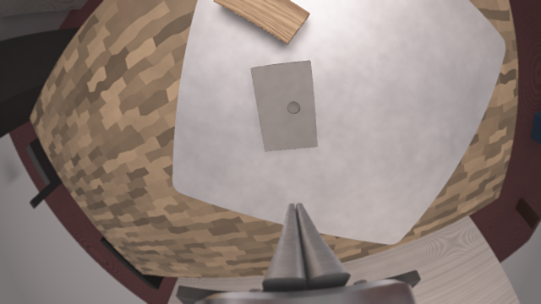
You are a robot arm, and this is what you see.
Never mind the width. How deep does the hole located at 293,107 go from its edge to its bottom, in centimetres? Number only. 0.5
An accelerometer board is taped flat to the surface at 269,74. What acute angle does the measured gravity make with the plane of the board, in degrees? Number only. 90
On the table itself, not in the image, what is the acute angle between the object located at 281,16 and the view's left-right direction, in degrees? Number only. 34
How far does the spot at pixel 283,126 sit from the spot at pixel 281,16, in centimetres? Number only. 12.2
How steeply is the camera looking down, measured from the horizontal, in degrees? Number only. 62
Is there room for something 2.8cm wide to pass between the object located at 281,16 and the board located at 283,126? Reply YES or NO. NO
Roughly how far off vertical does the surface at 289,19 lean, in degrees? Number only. 90
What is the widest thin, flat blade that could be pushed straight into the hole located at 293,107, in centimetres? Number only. 1.5
